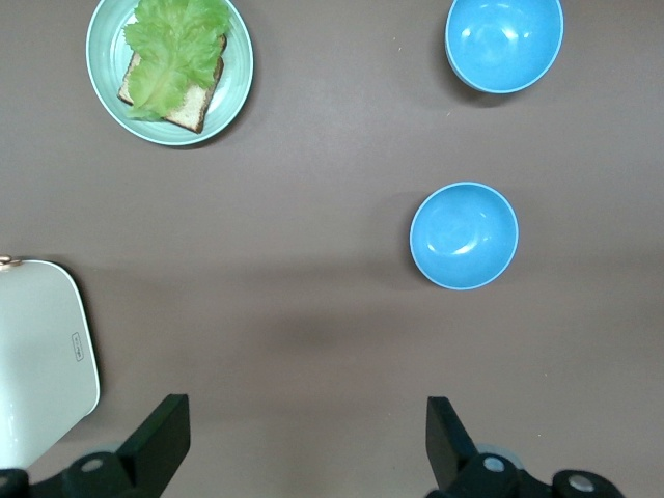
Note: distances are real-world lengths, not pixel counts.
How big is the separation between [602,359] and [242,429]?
535 mm

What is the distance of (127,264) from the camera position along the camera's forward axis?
21.52 inches

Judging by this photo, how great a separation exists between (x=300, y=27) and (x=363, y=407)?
521 mm

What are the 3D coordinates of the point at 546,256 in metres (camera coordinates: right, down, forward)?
(0.290, 0.004, 0.550)

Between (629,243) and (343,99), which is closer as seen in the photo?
(343,99)

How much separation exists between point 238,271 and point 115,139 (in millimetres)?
232

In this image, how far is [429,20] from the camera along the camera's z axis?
496mm

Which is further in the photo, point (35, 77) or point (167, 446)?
point (35, 77)

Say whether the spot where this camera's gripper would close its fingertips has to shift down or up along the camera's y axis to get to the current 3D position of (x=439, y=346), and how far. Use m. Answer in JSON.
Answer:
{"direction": "down", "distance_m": 0.069}

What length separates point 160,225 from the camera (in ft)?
1.76

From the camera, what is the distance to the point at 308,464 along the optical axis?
1.981 ft

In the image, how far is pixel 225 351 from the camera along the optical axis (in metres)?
0.57

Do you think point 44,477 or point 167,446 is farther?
point 44,477

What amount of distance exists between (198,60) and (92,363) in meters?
0.43

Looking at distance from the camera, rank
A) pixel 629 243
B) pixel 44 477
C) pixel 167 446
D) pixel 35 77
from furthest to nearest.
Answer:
1. pixel 44 477
2. pixel 629 243
3. pixel 35 77
4. pixel 167 446

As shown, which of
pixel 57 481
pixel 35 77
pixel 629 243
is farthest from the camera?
pixel 629 243

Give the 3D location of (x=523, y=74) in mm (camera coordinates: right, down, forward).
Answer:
(228, -217, 483)

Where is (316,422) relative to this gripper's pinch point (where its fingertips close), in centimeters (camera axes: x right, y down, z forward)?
(-1.7, 18.7, 42.7)

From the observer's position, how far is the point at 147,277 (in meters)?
0.55

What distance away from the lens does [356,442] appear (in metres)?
0.60

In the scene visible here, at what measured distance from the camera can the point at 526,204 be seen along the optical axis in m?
0.54

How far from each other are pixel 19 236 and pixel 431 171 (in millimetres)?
560

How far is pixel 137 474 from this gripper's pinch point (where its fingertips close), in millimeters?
69

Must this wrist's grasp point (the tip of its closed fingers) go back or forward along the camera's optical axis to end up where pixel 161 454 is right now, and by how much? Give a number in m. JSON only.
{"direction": "back", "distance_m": 0.038}

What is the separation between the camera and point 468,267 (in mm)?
524

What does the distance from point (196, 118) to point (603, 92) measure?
51.9 centimetres

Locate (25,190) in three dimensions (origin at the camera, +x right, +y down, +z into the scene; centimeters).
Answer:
(-41.1, -8.4, 52.8)
